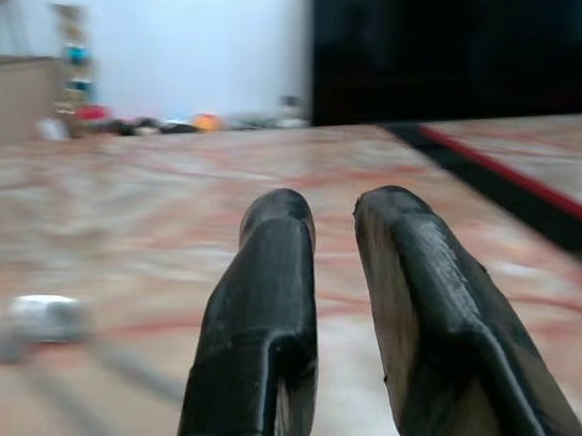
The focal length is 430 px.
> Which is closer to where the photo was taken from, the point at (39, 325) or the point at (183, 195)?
The point at (39, 325).
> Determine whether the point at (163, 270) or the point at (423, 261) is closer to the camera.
The point at (423, 261).
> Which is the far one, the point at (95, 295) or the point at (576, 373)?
The point at (95, 295).
